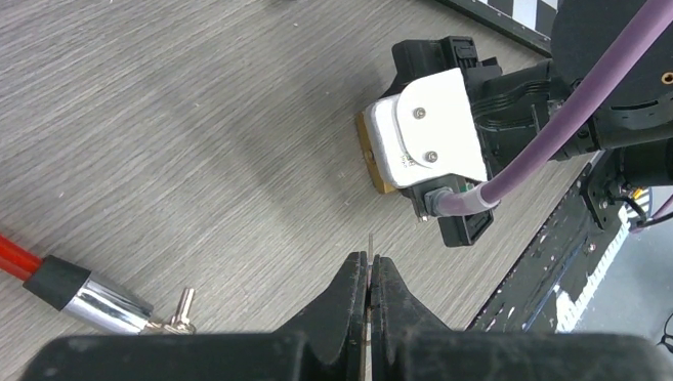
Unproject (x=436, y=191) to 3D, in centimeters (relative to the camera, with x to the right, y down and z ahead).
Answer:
(4.7, 0.0, 20.2)

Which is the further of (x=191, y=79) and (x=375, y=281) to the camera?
(x=191, y=79)

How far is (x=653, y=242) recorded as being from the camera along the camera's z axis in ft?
1.955

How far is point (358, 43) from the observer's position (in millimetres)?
358

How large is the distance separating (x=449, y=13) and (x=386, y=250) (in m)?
0.228

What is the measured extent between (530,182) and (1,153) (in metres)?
0.442

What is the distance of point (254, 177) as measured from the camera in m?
0.311

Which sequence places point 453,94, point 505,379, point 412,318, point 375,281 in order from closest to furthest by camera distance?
point 505,379 → point 412,318 → point 375,281 → point 453,94

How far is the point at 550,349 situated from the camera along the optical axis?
32mm

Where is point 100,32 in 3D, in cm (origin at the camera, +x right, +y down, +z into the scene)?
(-13.5, -9.1, 27.0)

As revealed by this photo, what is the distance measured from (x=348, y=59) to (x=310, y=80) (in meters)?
0.040

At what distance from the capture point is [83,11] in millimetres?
266

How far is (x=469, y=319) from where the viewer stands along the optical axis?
1.345 ft

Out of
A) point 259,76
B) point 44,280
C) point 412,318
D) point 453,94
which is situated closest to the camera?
point 412,318

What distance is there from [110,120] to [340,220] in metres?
0.166

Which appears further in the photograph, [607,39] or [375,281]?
[607,39]

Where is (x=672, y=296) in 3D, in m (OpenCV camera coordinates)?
(0.513, 0.161, 0.621)

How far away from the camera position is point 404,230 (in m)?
0.374

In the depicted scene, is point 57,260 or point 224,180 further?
point 224,180

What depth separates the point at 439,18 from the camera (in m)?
0.404

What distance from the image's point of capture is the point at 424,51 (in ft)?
0.852

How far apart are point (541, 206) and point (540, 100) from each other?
0.274 meters

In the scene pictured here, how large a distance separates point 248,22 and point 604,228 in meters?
0.481
